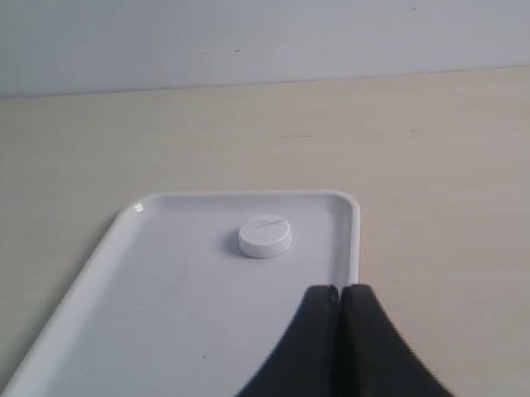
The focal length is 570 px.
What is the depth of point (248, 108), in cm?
64.6
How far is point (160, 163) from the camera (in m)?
0.550
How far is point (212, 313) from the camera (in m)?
0.375
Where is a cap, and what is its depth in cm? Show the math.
Position in the image: (265, 235)
Endpoints: (238, 236), (291, 236)
Size in pixels = 291 - 238 = 53 px
Real size ≈ 3.9 cm
Distance from the camera = focal length × real size / size in pixels = 570 × 3.9 / 53 = 41.9 cm
